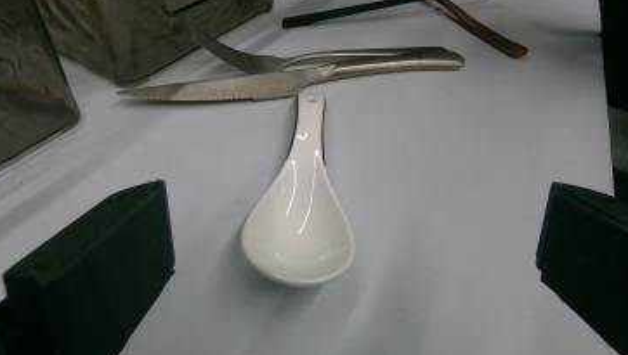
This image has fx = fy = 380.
> What depth does the camera see the white spoon at pixel (300, 222) at?
Options: 15 cm | 26 cm
15 cm
> Determine the distance from the white spoon at pixel (300, 222) to the surface at (353, 77).
Options: 4 cm | 13 cm | 9 cm | 6 cm
13 cm
> Say which is more distant from the camera: the surface at (353, 77) or the surface at (248, 191).
Options: the surface at (248, 191) | the surface at (353, 77)
the surface at (353, 77)
> what's the real distance the surface at (295, 40) to the surface at (356, 312)
Options: 20 cm | 34 cm | 59 cm
20 cm
> Where along the depth axis is the surface at (300, 215), counting from the camera?
Options: 9 cm | 16 cm | 5 cm | 3 cm
16 cm
> Measure how far the surface at (300, 215) and the surface at (438, 220) are from each other.
Options: 7 cm | 4 cm
7 cm
> What's the distance from my viewpoint to the surface at (356, 312)?
Options: 31 cm | 7 cm | 14 cm | 3 cm
14 cm
